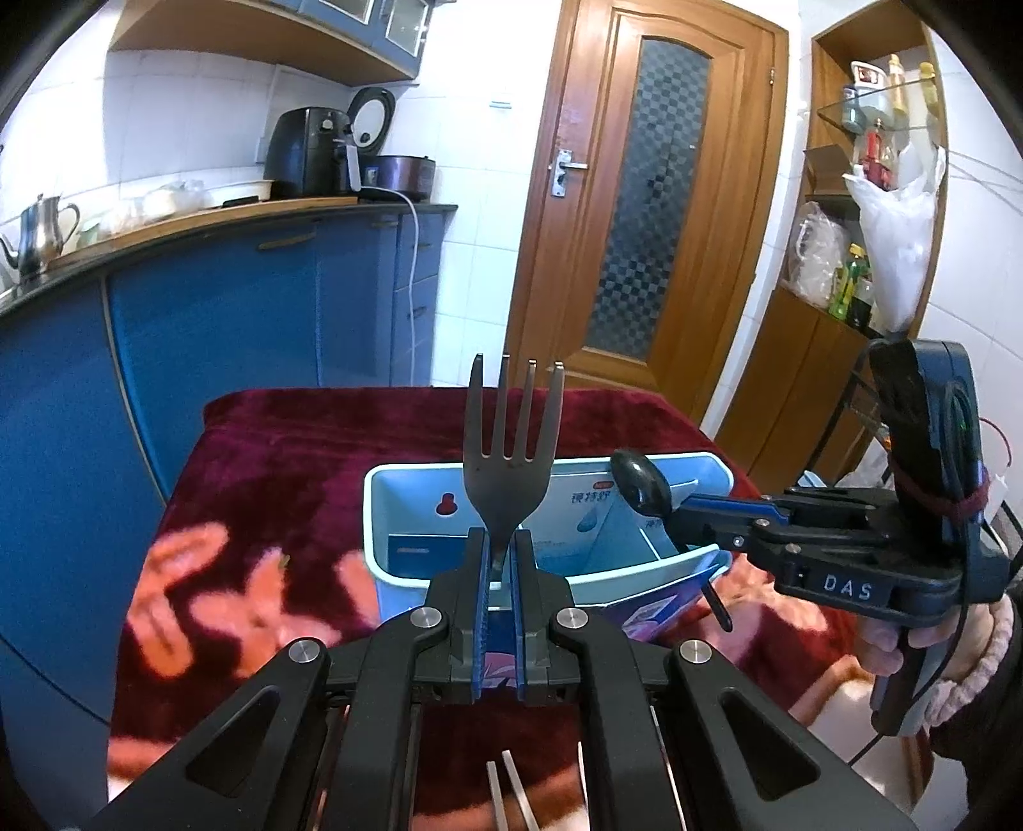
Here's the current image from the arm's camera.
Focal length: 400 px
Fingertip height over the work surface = 11.6 cm
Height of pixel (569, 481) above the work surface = 9.8 cm
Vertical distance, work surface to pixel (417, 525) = 7.5 cm
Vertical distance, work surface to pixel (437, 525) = 7.4 cm
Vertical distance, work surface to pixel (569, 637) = 14.5 cm
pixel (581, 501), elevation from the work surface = 8.4 cm
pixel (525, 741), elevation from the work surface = 0.0 cm
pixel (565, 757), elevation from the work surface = 0.0 cm
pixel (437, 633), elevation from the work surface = 14.0 cm
